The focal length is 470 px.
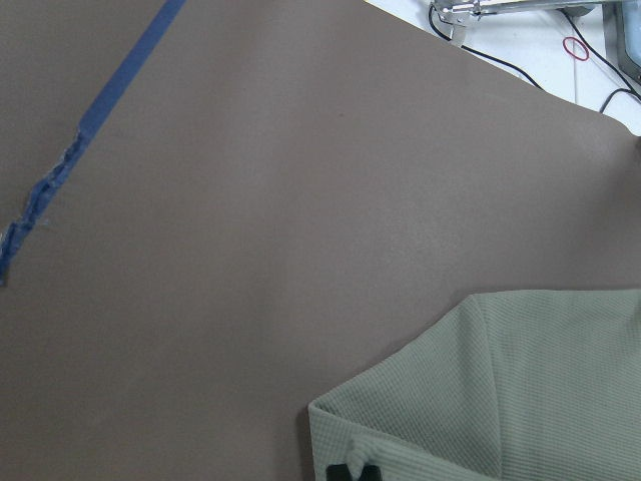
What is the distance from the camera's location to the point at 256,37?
0.297 m

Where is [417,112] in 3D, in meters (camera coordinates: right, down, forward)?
(0.065, -0.088, 0.315)

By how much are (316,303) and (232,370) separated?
53 mm

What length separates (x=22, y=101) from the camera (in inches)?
8.97

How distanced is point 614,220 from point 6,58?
0.391 m

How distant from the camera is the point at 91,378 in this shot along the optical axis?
0.188 meters

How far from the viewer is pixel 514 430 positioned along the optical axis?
23.6 cm

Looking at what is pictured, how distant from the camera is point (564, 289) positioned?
291 mm

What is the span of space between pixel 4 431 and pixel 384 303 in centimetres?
17.2

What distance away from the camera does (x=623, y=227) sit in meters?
0.334

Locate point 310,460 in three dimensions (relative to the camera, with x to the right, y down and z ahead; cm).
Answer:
(-0.4, 9.4, 20.2)

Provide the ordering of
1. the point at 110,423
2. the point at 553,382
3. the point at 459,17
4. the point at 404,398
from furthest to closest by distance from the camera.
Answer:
1. the point at 459,17
2. the point at 553,382
3. the point at 404,398
4. the point at 110,423

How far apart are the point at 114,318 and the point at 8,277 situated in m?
0.046

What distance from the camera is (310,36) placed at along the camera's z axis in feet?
1.026

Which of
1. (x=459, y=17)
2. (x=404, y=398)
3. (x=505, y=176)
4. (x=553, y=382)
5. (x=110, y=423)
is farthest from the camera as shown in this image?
(x=459, y=17)

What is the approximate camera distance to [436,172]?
29.7 centimetres

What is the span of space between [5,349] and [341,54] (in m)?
0.255

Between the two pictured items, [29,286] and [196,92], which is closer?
[29,286]

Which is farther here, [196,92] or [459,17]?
[459,17]

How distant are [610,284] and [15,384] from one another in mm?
335

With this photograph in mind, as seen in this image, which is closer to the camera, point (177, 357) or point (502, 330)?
point (177, 357)

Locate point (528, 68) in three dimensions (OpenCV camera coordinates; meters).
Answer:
(0.255, -0.215, 0.572)

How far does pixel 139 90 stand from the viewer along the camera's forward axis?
0.252 meters
